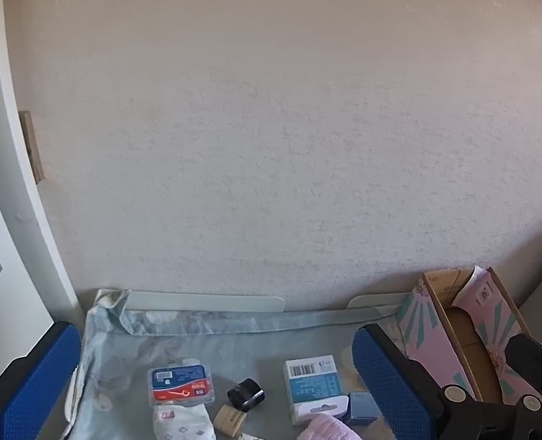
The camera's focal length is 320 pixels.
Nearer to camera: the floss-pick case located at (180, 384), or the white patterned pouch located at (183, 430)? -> The white patterned pouch
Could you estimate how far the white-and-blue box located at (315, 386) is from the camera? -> Around 13.9 inches
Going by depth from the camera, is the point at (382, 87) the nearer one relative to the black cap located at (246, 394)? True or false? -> True
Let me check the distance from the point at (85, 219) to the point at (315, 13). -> Around 12.1 inches
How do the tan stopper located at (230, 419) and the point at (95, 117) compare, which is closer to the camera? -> The point at (95, 117)
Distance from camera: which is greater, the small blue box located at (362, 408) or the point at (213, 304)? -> The point at (213, 304)
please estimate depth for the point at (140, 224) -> Around 12.7 inches
